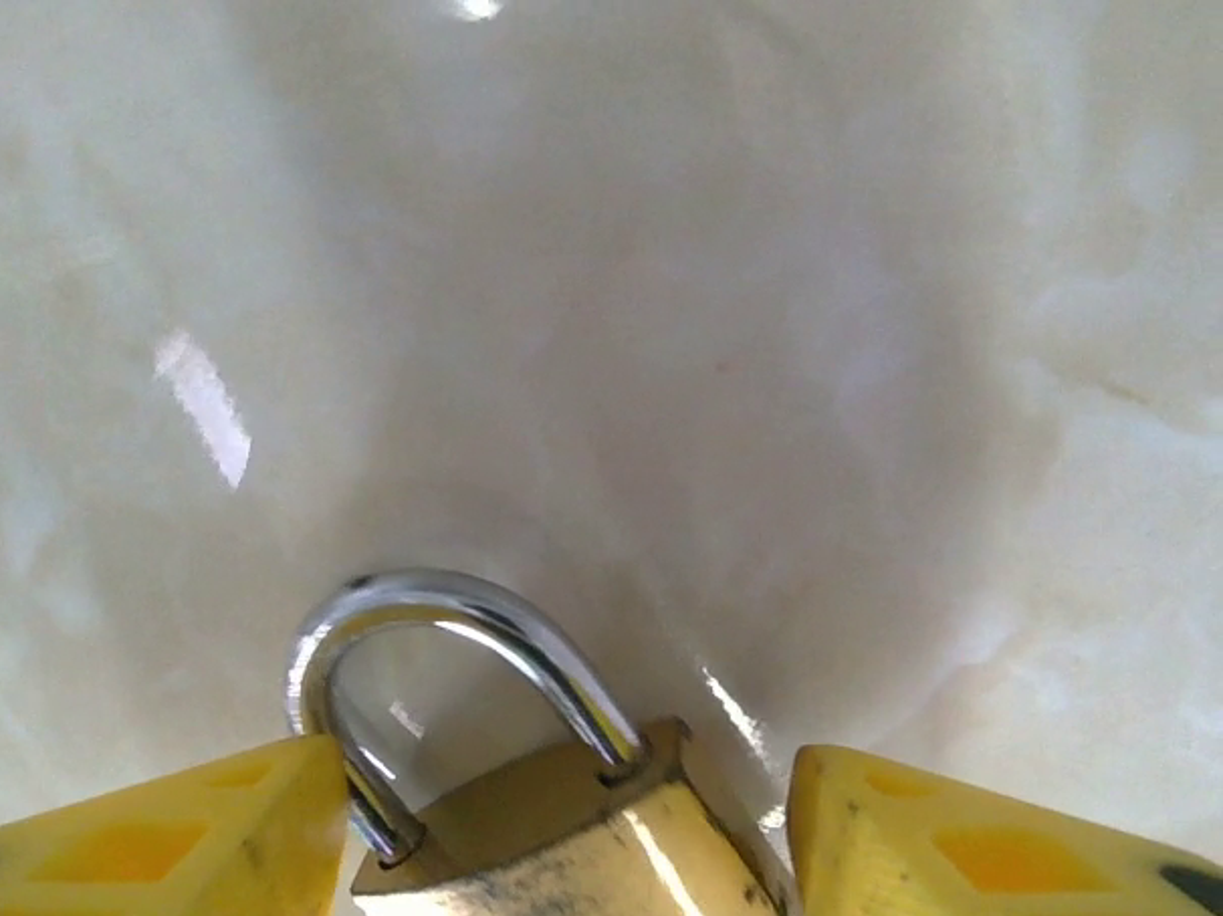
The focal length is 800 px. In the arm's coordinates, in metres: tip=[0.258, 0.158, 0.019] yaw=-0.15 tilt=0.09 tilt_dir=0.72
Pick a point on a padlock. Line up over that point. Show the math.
Padlock: pixel (602, 852)
Where the gripper would land: (570, 780)
Gap right in the picture ≈ 0.003 m
Gap up in the picture ≈ 0.002 m
Picture right, in the arm's axes = (cos(yaw), sin(yaw)) = (cos(-0.15), sin(-0.15)) = (0.989, -0.149)
Picture up, in the arm's axes = (-sin(yaw), cos(yaw)) = (0.149, 0.989)
Move = gap right · picture right + gap up · picture up = 0.003 · (0.989, -0.149) + 0.002 · (0.149, 0.989) = (0.003, 0.002) m
Goal = tip + move = (0.258, 0.158) + (0.003, 0.002) = (0.261, 0.160) m
Distance to move = √(0.003² + 0.002²) = 0.004 m
Lined up to begin with (within 0.02 m)? 0.004 < 0.02, so yes
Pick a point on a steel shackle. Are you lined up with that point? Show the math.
Steel shackle: pixel (467, 606)
Where the gripper would land: (570, 780)
Gap right in the picture ≈ -0.012 m
Gap up in the picture ≈ 0.020 m
Picture right, in the arm's axes = (cos(yaw), sin(yaw)) = (cos(-0.15), sin(-0.15)) = (0.989, -0.149)
Picture up, in the arm's axes = (-sin(yaw), cos(yaw)) = (0.149, 0.989)
Move = gap right · picture right + gap up · picture up = -0.012 · (0.989, -0.149) + 0.020 · (0.149, 0.989) = (-0.009, 0.022) m
Goal = tip + move = (0.258, 0.158) + (-0.009, 0.022) = (0.249, 0.180) m
Distance to move = √((-0.009)² + 0.022²) = 0.024 m
Lined up (within 0.02 m)? 0.024 ≥ 0.02, so no
